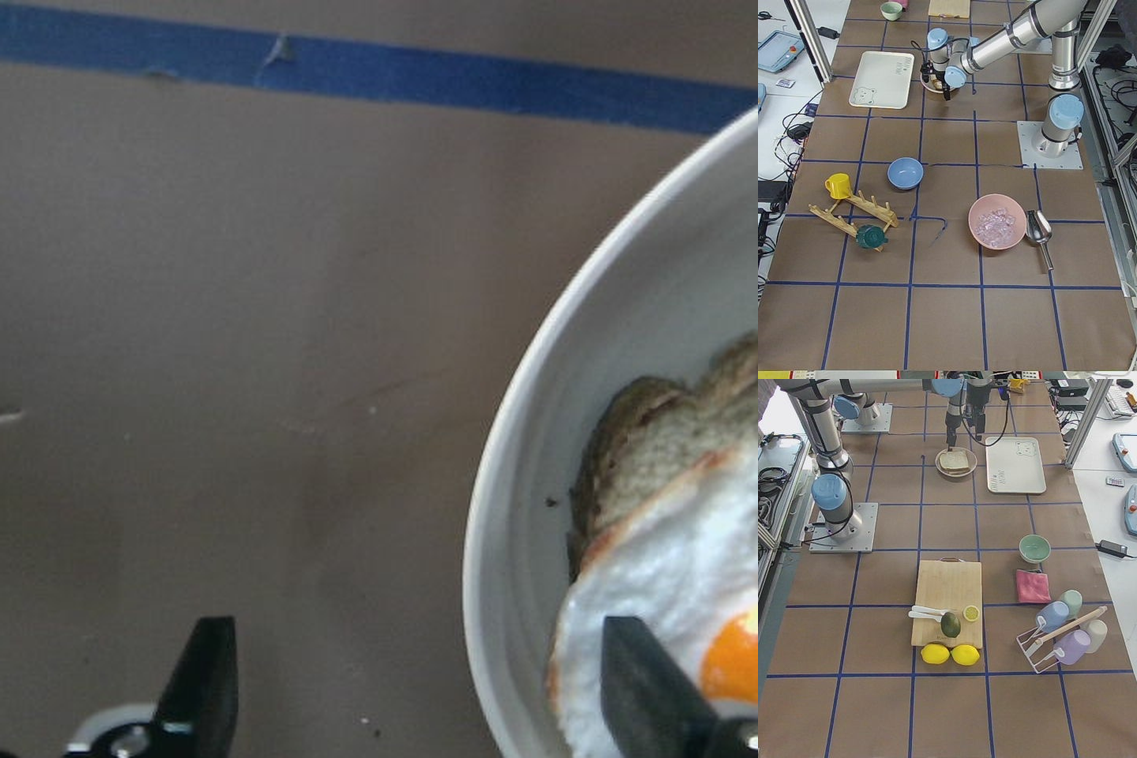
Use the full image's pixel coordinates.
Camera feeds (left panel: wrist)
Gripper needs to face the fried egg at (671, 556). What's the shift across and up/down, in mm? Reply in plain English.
Shift it 50 mm to the right and 25 mm up.

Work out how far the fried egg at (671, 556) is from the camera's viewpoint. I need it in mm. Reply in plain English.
Close to 146 mm.

